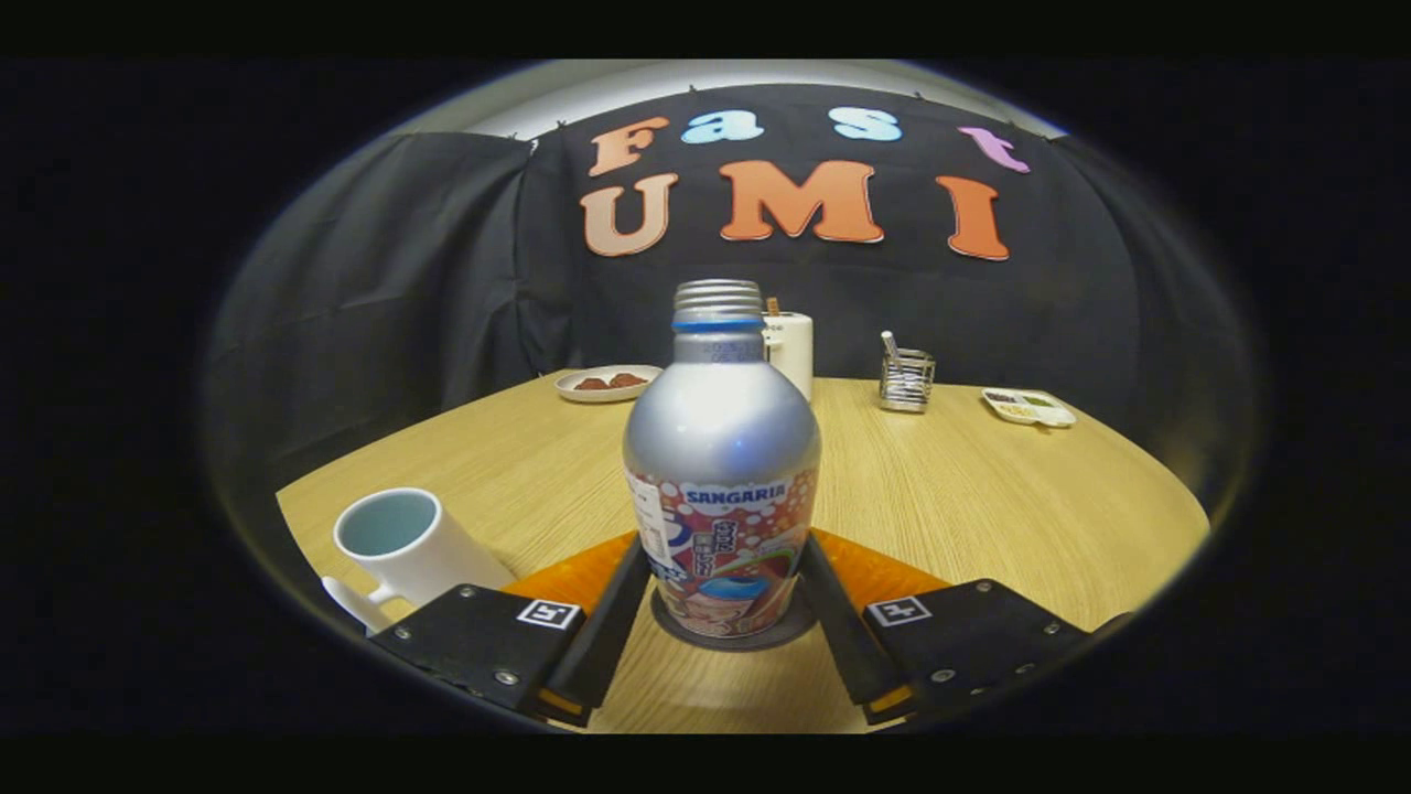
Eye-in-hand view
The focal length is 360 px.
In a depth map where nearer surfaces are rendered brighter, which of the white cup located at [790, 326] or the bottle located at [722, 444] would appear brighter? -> the bottle
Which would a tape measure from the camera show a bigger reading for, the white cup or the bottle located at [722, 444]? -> the white cup
